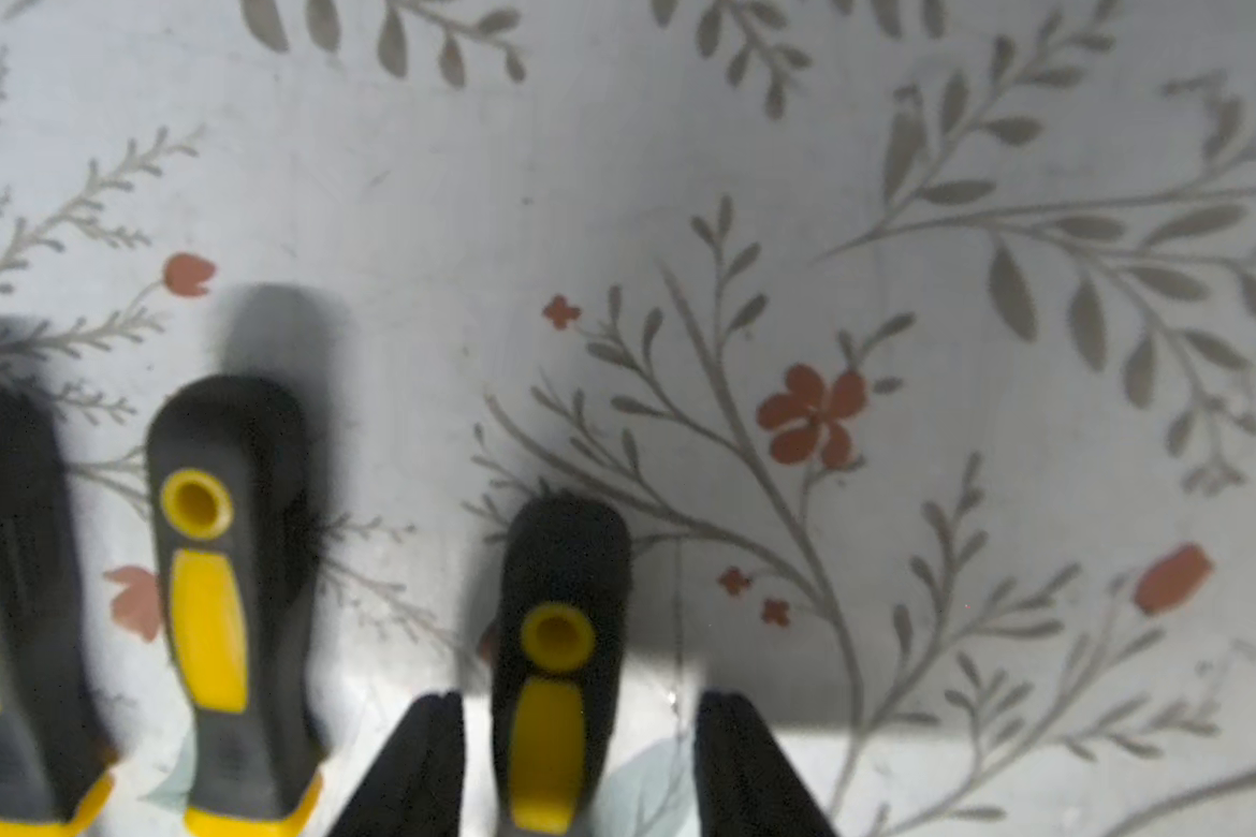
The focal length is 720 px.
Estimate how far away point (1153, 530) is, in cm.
8.8
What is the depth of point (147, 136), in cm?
9.0
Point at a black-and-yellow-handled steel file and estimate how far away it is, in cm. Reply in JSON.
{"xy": [565, 545], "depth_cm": 8.6}
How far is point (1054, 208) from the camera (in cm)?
8.1
